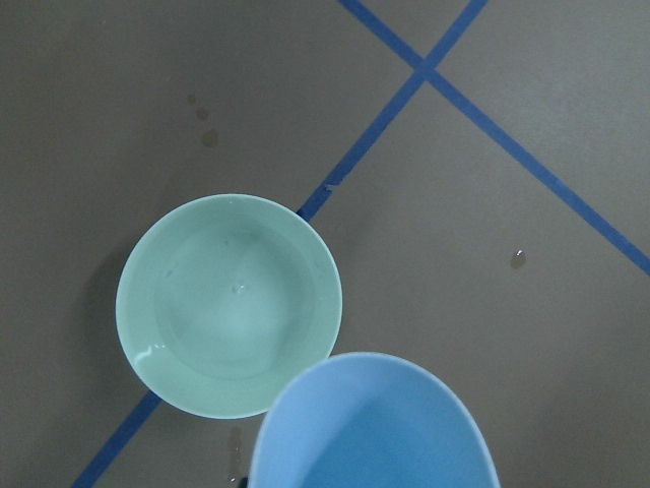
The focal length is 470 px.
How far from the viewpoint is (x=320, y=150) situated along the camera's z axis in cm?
30.8

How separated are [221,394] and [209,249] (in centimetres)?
8.6

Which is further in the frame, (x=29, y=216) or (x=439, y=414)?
(x=29, y=216)

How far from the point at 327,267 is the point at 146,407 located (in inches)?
5.57

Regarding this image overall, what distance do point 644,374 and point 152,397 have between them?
33.6cm

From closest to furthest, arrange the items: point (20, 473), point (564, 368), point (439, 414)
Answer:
1. point (439, 414)
2. point (20, 473)
3. point (564, 368)

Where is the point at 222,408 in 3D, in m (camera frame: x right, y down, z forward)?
(-0.056, 0.090, 0.255)

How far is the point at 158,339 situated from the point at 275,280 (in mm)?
77

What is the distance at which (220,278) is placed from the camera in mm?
292

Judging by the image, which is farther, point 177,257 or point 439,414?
point 177,257

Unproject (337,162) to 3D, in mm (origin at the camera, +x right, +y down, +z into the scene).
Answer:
(8, -53, 309)

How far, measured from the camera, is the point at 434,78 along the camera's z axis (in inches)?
12.62

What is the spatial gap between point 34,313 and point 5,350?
1.04 inches

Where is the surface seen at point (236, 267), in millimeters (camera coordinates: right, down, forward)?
(-56, 16, 294)

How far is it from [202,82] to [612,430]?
0.37 m

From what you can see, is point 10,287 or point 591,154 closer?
point 10,287

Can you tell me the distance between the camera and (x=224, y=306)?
292mm

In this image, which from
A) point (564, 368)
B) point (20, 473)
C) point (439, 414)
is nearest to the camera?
point (439, 414)

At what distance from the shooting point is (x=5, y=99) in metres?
0.28

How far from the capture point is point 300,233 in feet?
0.87

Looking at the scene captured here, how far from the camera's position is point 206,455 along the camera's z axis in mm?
289

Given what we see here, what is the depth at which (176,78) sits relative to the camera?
0.977 feet

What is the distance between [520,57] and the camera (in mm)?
330
